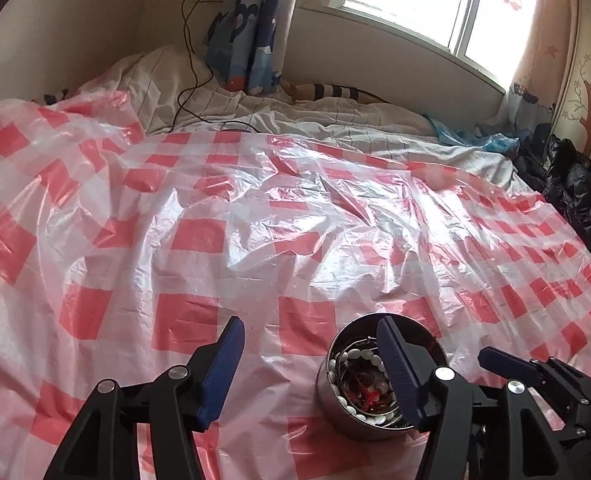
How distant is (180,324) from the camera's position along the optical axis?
0.199 metres

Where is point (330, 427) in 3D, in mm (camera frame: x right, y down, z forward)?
(25, 142, 161)

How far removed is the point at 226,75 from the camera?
0.700 metres

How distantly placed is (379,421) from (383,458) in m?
0.033

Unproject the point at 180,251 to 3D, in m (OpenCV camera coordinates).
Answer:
(-0.119, 0.010, 0.256)

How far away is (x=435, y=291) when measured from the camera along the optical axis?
10.95 inches

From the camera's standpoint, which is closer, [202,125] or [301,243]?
[301,243]

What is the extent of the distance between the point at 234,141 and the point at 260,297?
1.276 feet

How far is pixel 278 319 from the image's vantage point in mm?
223

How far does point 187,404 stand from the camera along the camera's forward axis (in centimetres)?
6.5

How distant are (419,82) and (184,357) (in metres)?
1.255

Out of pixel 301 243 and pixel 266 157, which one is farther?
pixel 266 157

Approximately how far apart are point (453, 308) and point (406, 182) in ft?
1.108

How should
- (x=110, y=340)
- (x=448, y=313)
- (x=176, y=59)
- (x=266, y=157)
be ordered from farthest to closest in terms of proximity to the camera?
1. (x=176, y=59)
2. (x=266, y=157)
3. (x=448, y=313)
4. (x=110, y=340)

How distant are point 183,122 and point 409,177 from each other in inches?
22.75

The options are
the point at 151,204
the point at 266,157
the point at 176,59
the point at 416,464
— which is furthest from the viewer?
the point at 176,59

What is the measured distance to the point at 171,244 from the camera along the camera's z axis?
0.848 feet

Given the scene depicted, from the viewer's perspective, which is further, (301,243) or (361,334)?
(301,243)

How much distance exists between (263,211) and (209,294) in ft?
0.503

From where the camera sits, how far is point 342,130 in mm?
686

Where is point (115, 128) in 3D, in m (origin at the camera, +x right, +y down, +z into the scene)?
(-0.373, -0.234, 0.413)

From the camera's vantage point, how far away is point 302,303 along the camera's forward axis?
243 millimetres

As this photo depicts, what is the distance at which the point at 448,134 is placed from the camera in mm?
883
